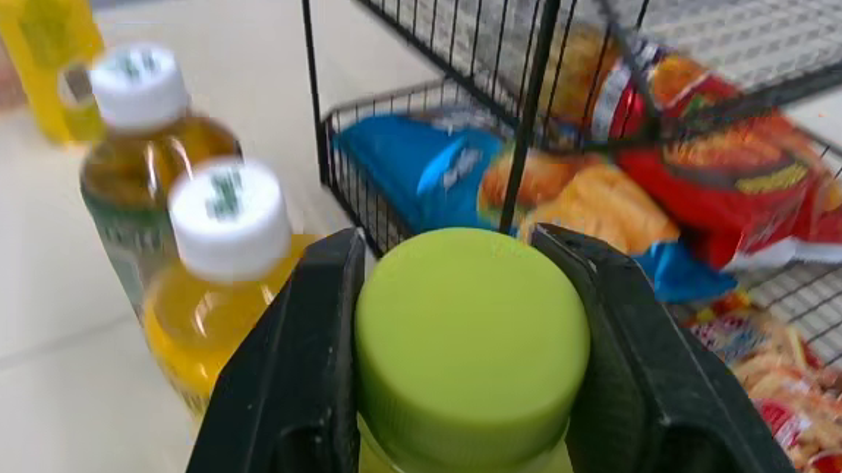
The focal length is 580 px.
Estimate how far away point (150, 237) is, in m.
0.215
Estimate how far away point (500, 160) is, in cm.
26.9
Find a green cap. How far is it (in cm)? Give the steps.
Position in the image: (467, 341)
Edges: (358, 361), (587, 361)
Span in the image = 587 - 358 = 229 px
True span ≈ 2.8 cm
Depth = focal length × true span / span in the image = 580 × 2.8 / 229 = 7.1 cm
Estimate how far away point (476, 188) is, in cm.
26.1
